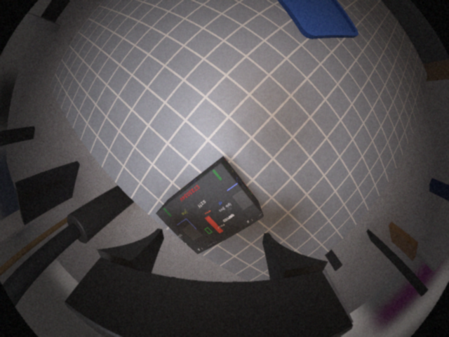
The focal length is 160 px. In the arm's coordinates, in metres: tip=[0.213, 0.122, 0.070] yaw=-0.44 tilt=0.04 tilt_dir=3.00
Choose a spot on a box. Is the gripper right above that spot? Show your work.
Box: at (211, 208)
Going straight down, the gripper lands at: (216, 211)
Offset right in the image: about -0.006 m
Offset up in the image: about 0.004 m
Image right, in the arm's axes = (cos(yaw), sin(yaw)) = (cos(-0.44), sin(-0.44)) = (0.905, -0.426)
Image up, in the arm's axes = (-sin(yaw), cos(yaw)) = (0.426, 0.905)
Move = offset right * image right + offset up * image up = -0.006 * (0.905, -0.426) + 0.004 * (0.426, 0.905) = (-0.004, 0.006) m
New position = tip + move = (0.213, 0.122) + (-0.004, 0.006) = (0.209, 0.128) m
Length of the move = sqrt((-0.004)^2 + 0.006^2) = 0.007 m
Lined up (within 0.02 m)? 0.007 < 0.02, so yes
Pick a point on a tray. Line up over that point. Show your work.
Tray: at (316, 22)
Going straight down, the gripper lands at: (216, 211)
Offset right in the image: about 0.156 m
Offset up in the image: about 0.302 m
Image right, in the arm's axes = (cos(yaw), sin(yaw)) = (cos(-0.44), sin(-0.44)) = (0.905, -0.426)
Image up, in the arm's axes = (-sin(yaw), cos(yaw)) = (0.426, 0.905)
Move = offset right * image right + offset up * image up = 0.156 * (0.905, -0.426) + 0.302 * (0.426, 0.905) = (0.270, 0.207) m
New position = tip + move = (0.213, 0.122) + (0.270, 0.207) = (0.483, 0.329) m
Length of the move = sqrt(0.270^2 + 0.207^2) = 0.340 m
Lined up before moving (within 0.02 m)? 0.340 >= 0.02, so no
